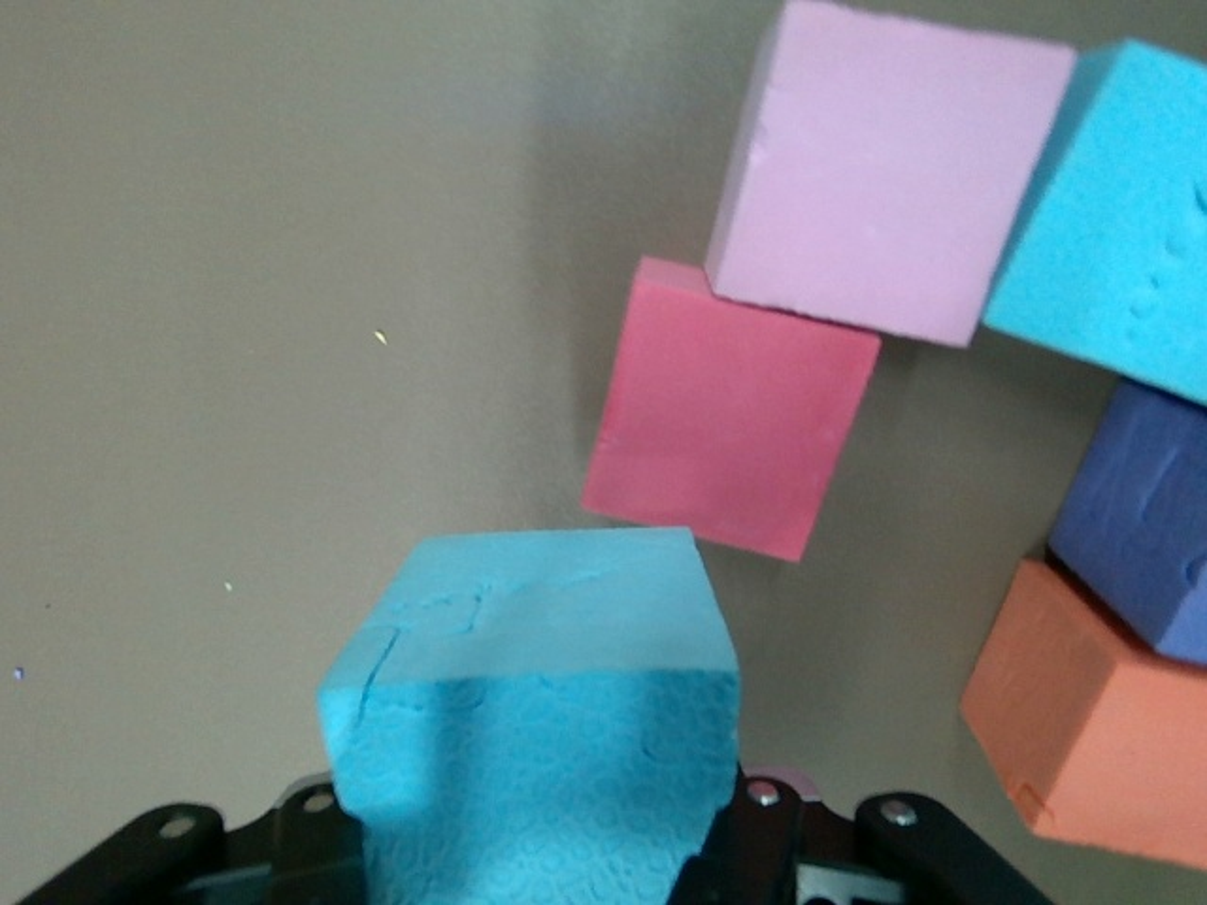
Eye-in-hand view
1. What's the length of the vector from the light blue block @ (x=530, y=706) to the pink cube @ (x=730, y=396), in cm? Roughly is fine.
10
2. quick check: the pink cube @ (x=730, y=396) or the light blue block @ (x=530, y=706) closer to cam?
light blue block
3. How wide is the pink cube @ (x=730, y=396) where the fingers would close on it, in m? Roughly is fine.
0.06
